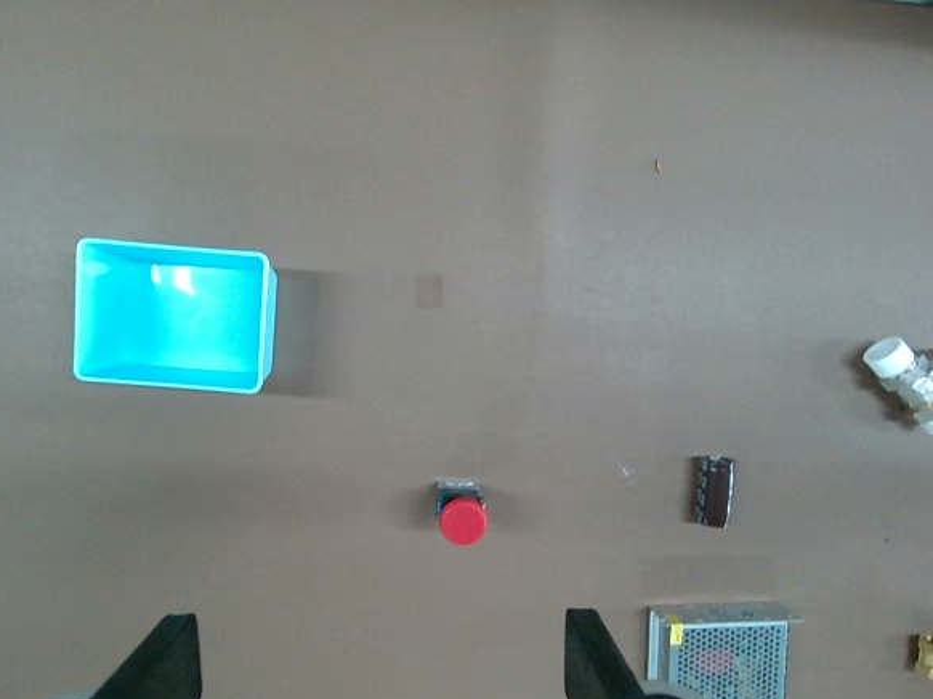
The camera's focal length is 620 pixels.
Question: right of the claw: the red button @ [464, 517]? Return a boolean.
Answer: true

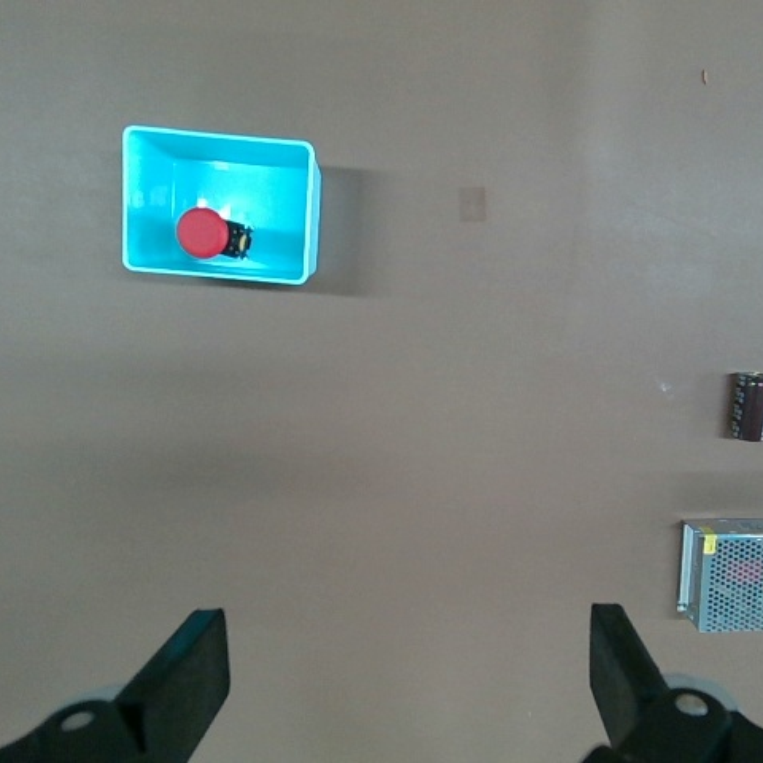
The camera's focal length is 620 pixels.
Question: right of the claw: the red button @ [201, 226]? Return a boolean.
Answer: false

